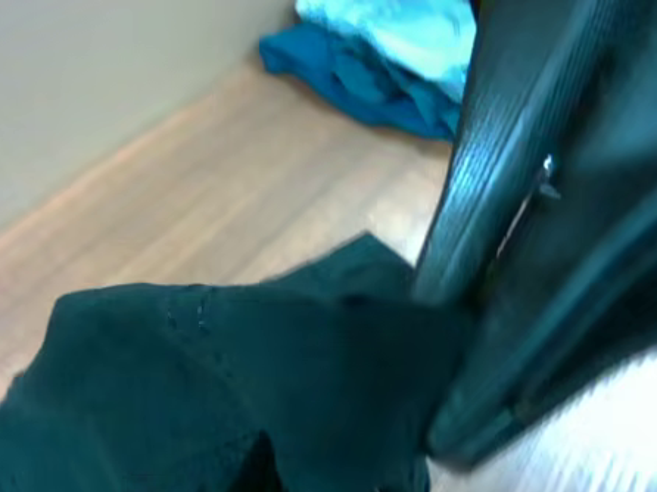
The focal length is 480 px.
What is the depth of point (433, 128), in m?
0.540
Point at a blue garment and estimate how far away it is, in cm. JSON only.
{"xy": [373, 90], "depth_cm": 56.2}
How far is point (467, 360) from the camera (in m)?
0.063
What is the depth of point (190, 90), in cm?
60.1
